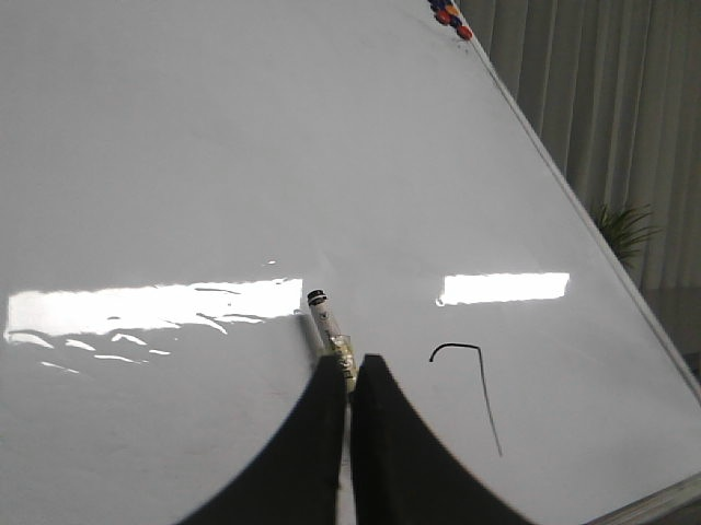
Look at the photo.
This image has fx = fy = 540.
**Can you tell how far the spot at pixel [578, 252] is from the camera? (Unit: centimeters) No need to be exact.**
Depth: 68 centimeters.

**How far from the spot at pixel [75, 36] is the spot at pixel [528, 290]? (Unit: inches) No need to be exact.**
19 inches

